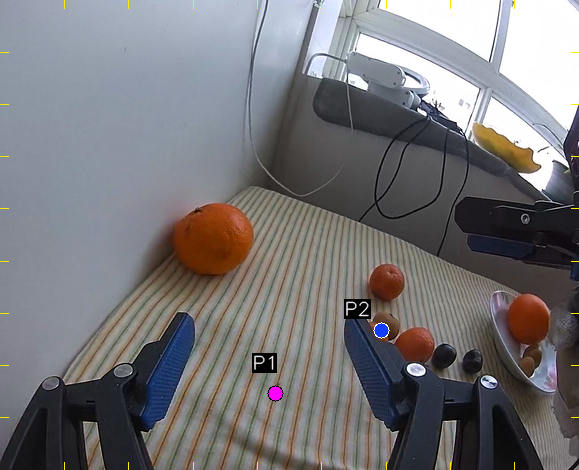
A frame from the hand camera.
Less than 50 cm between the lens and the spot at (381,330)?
Yes
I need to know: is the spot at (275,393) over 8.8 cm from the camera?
Yes
